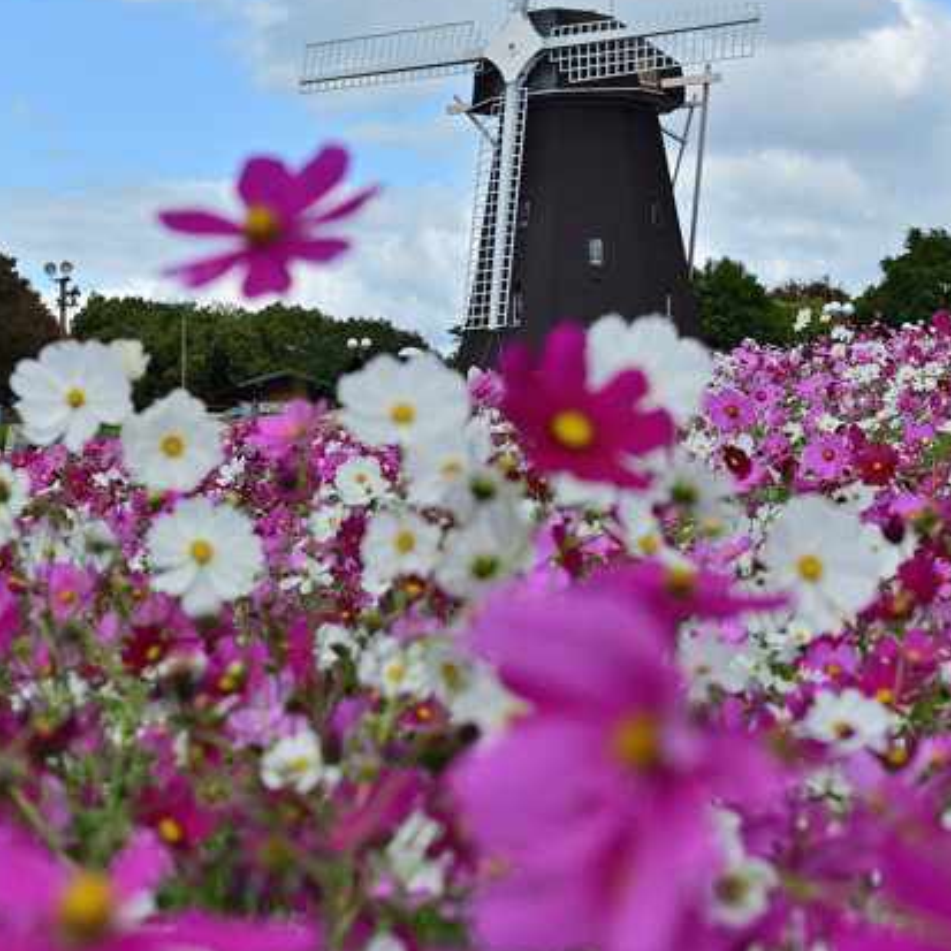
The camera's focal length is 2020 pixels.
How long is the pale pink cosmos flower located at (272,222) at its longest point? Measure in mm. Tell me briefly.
Probably 76 mm.

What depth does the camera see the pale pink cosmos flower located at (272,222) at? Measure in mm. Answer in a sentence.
It's about 682 mm away.

